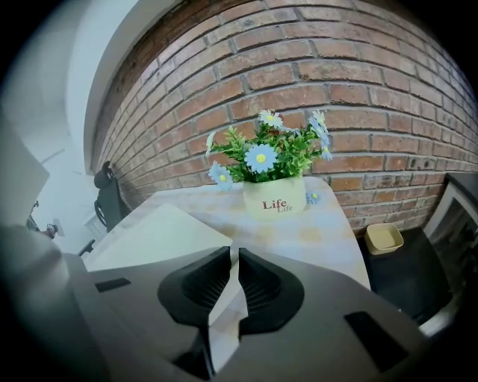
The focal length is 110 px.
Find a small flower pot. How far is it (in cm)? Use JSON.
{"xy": [274, 198], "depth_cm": 17.6}
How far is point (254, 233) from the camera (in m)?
0.191
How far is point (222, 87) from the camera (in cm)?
22.8
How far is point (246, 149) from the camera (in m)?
0.155
